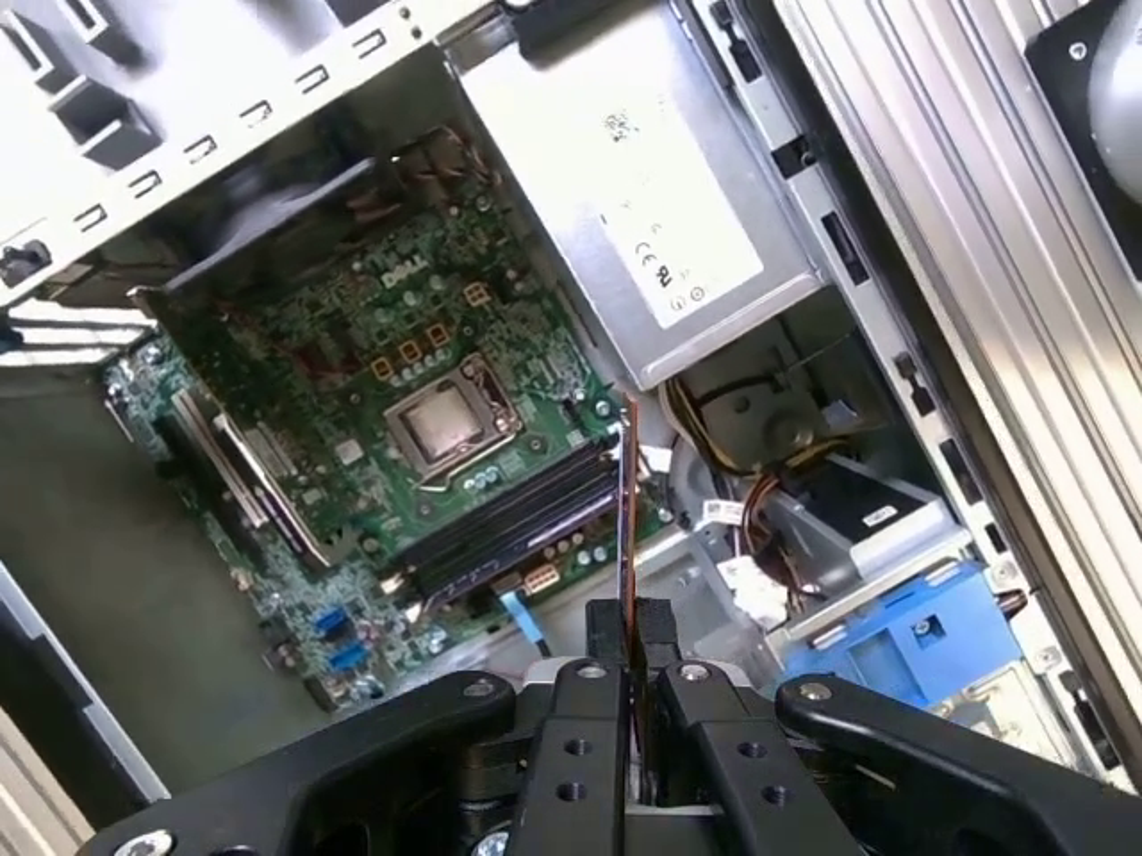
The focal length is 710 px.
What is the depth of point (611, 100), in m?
0.246
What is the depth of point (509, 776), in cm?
10.9
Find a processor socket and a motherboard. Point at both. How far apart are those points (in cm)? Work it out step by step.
Processor socket: at (461, 418), depth ≈ 40.0 cm
Motherboard: at (382, 427), depth ≈ 40.5 cm
Difference in the image plane ≈ 4.6 cm
Depth difference = 40.5 − 40.0 = 0.5 cm
Distance = √(difference in the image plane² + depth difference²) = √(4.6² + 0.5²) = 4.6 cm
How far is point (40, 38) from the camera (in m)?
0.370
